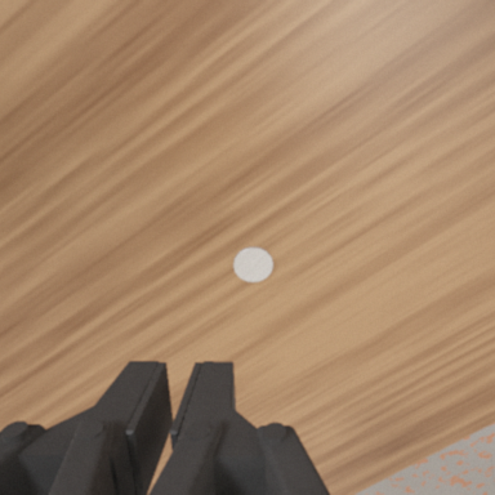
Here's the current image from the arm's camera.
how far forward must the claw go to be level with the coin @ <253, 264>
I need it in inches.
4.5
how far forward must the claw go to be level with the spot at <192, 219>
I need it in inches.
4.3
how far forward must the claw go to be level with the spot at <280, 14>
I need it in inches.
4.1
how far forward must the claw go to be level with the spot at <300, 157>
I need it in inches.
4.4
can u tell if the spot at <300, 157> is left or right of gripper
right
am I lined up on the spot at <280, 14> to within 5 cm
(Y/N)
N
